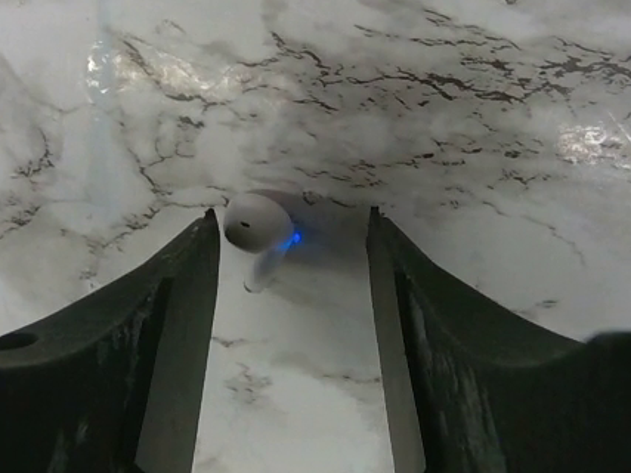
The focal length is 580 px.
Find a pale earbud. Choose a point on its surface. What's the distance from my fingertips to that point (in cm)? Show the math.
Where the fingertips would meet: at (293, 233), depth ≈ 14.9 cm
Pale earbud: at (259, 226), depth ≈ 15.4 cm
Ahead = object depth − fingertip depth = 15.4 − 14.9 = 0.5 cm
Right of the fingertips ≈ -0.9 cm
Down from the fingertips ≈ -0.1 cm
Straight-line distance = √(ahead² + right² + down²) = √(0.5² + (-0.9)² + (-0.1)²) = 1.0 cm
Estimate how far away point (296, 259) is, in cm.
16.2
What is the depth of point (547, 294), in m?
0.148
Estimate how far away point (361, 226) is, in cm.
15.3
